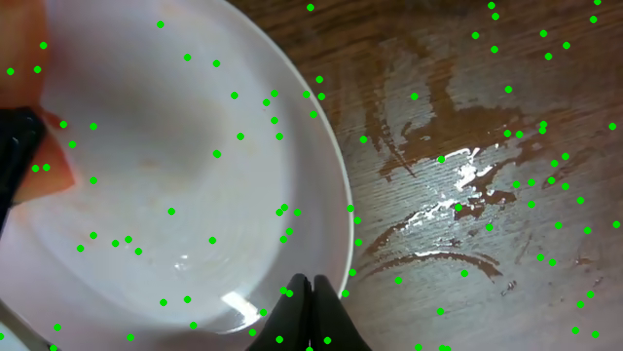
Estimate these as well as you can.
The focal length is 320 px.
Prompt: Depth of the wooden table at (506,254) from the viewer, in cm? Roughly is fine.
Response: 22cm

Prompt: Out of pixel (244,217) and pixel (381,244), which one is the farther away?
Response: pixel (381,244)

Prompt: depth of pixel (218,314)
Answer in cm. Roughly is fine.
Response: 19cm

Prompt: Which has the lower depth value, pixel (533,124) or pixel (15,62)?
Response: pixel (15,62)

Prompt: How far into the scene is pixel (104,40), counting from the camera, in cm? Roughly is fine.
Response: 14cm

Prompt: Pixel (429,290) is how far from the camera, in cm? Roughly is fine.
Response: 22cm

